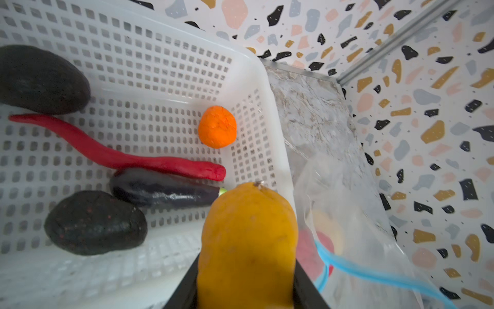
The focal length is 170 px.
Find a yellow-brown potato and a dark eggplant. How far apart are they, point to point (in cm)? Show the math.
Yellow-brown potato: at (248, 241), depth ~ 6.8 cm
Dark eggplant: at (166, 190), depth ~ 20.9 cm
Offset in the image plane ~ 9.6 cm
Depth offset = 20.9 - 6.8 = 14.1 cm
Distance = sqrt(offset in the image plane**2 + depth offset**2) = sqrt(9.6**2 + 14.1**2) = 17.1 cm
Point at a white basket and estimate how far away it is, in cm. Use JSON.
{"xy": [160, 53], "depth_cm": 22.2}
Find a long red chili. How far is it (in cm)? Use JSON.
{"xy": [120, 157], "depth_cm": 21.2}
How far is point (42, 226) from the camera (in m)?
0.182
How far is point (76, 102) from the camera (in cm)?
19.2
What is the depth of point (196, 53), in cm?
23.4
